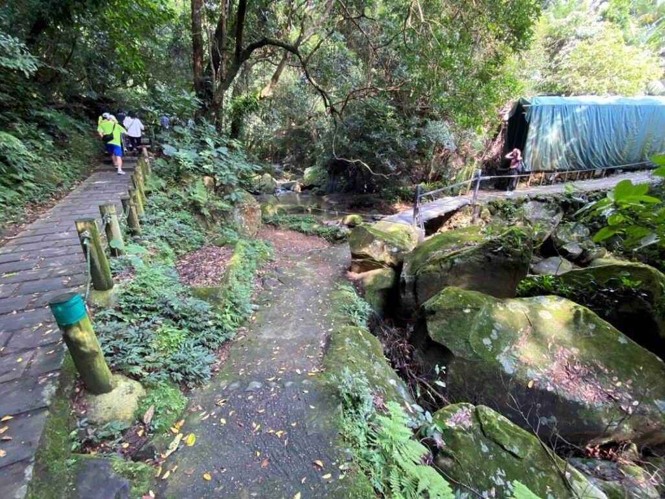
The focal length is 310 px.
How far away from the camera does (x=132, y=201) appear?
16.5 feet

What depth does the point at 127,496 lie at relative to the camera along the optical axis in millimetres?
2047

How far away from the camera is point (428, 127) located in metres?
11.6

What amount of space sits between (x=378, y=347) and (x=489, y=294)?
6.96ft

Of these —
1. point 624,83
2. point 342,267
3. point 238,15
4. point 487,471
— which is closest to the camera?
point 487,471

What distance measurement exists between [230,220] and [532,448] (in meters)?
7.21

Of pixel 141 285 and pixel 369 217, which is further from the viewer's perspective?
pixel 369 217

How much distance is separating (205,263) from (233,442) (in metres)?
3.53

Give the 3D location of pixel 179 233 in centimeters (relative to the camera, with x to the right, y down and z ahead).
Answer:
(-305, -31, 608)

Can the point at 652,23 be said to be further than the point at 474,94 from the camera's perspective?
Yes

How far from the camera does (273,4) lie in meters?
11.3

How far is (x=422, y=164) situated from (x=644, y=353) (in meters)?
10.7

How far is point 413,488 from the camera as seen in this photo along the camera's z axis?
2.29 m

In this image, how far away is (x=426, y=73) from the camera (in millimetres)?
6913

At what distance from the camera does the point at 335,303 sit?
5348 mm

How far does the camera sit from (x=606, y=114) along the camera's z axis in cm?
1233

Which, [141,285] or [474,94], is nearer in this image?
[141,285]

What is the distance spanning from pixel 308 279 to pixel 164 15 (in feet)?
35.1

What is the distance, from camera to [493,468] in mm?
2713

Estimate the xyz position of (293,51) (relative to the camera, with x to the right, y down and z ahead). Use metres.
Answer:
(-1.05, -5.35, 8.23)

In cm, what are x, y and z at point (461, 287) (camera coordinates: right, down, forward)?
(216, 63, 510)

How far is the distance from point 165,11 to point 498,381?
13.8 metres

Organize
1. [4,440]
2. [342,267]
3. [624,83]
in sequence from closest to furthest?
1. [4,440]
2. [342,267]
3. [624,83]
